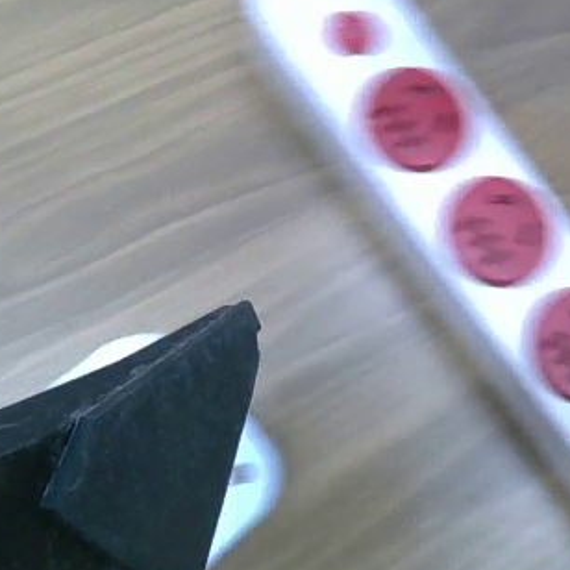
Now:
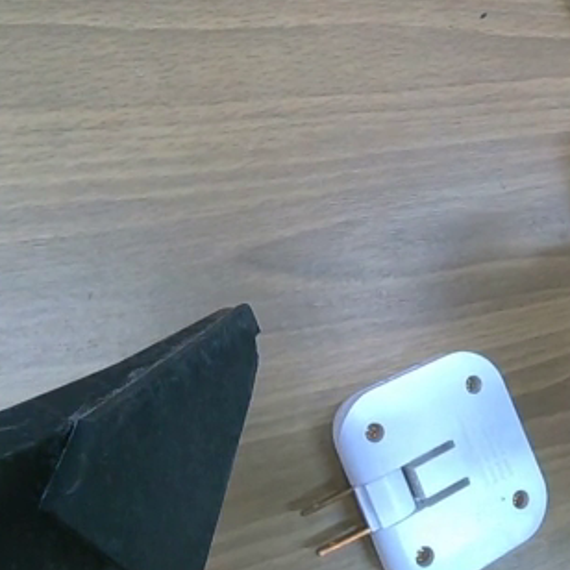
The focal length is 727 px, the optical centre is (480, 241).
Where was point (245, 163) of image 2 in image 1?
out of view
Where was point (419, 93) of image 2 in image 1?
[25, 75]
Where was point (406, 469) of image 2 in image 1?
hidden
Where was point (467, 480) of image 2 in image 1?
hidden
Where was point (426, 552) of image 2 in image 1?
out of view
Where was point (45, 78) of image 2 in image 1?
out of view
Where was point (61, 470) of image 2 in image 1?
on the gripper
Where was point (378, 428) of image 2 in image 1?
hidden
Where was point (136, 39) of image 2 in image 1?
out of view
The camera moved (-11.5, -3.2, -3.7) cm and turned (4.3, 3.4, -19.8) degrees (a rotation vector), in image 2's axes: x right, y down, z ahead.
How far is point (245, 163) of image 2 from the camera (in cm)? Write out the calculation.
In image 1: out of view, so can't triangulate
Depth ≈ 23.6 cm
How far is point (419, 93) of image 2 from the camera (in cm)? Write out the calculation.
In image 1: (25, 75)
Lens distortion: too large to triangulate
Depth ≈ 26.8 cm
